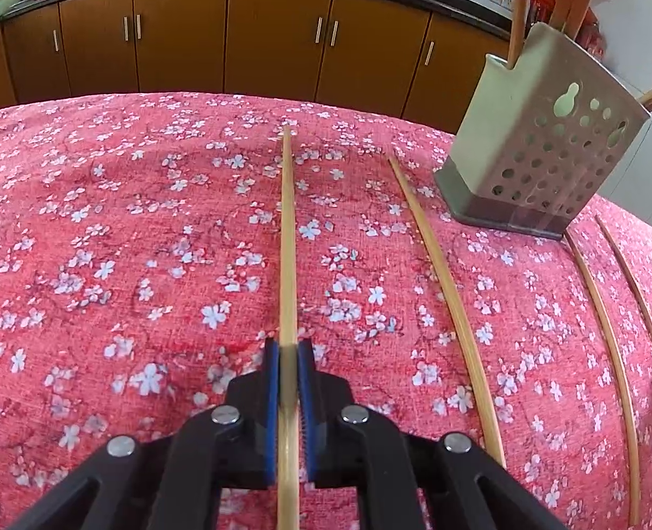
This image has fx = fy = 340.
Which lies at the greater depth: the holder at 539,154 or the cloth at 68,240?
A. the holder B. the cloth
A
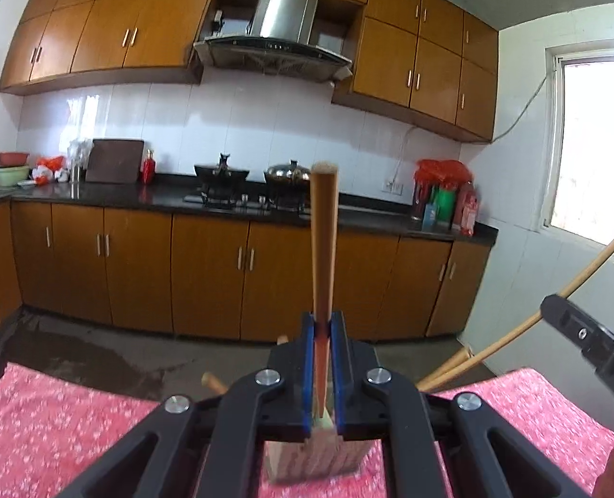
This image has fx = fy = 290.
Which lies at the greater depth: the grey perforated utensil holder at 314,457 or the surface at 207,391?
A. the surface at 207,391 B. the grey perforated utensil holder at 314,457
A
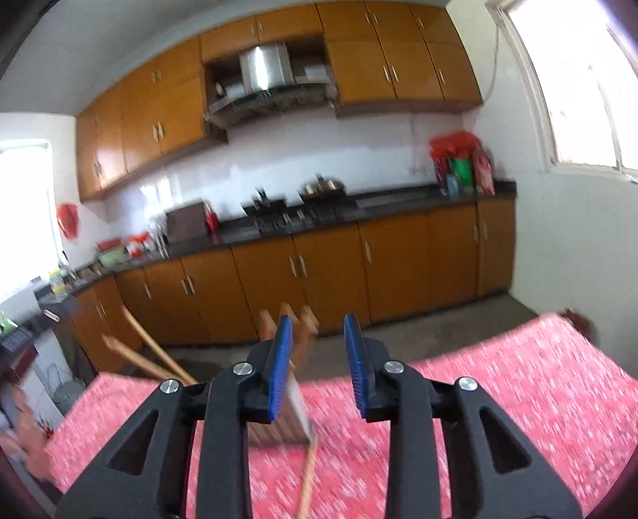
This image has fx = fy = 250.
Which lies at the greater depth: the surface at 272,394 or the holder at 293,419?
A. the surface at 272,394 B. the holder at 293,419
B
